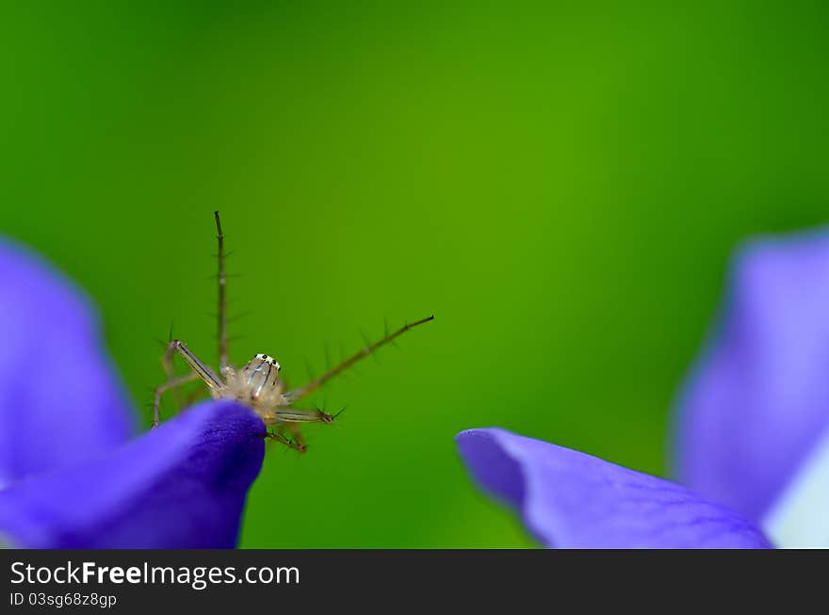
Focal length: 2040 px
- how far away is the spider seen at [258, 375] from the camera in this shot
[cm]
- 10.4 cm
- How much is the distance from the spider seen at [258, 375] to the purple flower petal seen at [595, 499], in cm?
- 3.2 cm
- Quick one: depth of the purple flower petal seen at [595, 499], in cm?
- 7.5 cm
